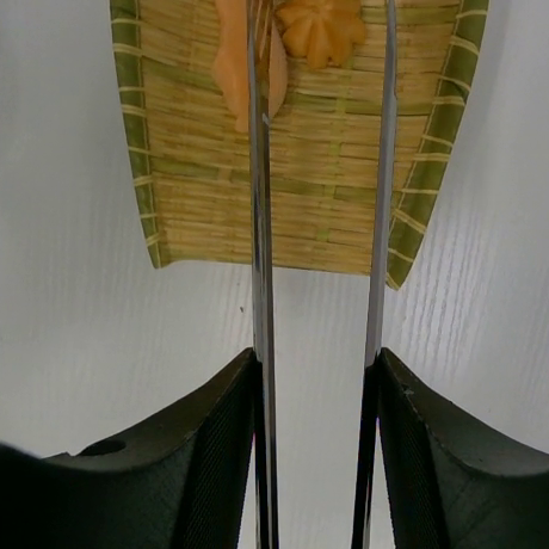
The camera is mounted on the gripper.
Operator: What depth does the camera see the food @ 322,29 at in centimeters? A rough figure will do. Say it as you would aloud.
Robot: Twenty-two centimetres
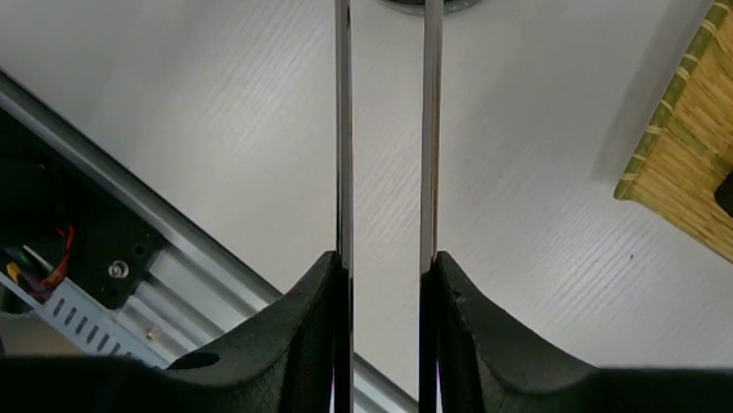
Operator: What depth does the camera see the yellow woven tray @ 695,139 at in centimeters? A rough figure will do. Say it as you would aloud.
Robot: Twenty-eight centimetres
